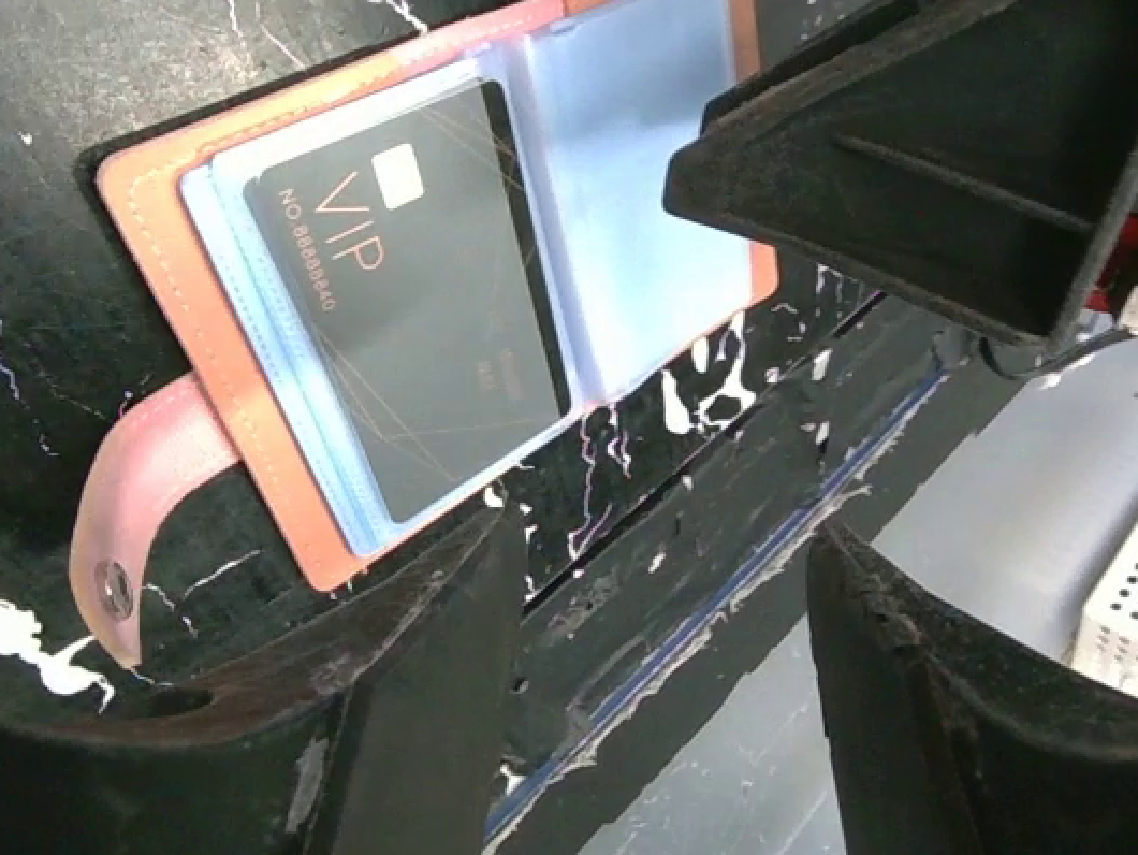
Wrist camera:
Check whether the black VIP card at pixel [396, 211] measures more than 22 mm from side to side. yes
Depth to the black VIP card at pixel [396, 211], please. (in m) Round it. The z-distance from the camera to the black VIP card at pixel [396, 211] is 0.18 m.
